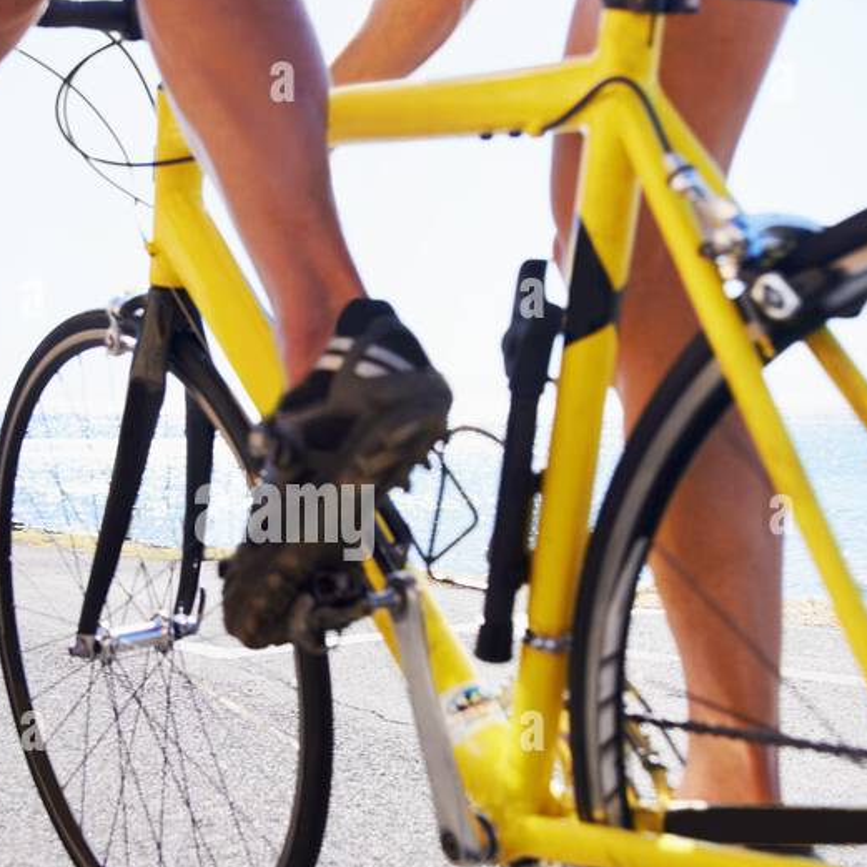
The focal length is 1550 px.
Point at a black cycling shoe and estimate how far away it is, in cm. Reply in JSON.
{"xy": [336, 455], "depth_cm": 100.0}
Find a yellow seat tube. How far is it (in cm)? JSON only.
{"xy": [578, 436], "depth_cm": 100.4}
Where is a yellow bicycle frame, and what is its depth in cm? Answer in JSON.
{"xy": [566, 486], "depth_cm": 101.3}
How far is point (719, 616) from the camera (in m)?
1.078
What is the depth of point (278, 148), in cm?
106.1
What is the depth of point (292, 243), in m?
1.057
